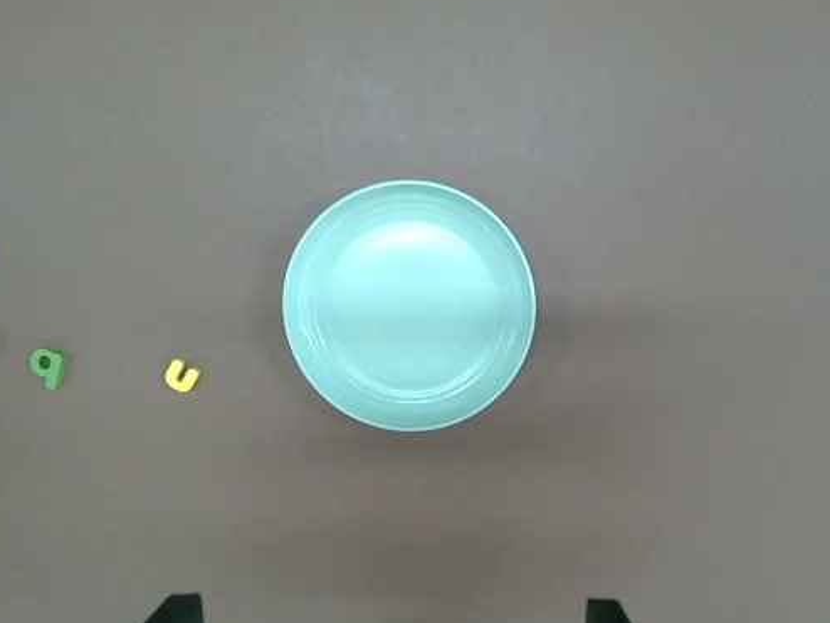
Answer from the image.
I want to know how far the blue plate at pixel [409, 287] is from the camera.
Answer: 53.0 centimeters
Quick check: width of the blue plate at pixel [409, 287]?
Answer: 19.8 centimeters
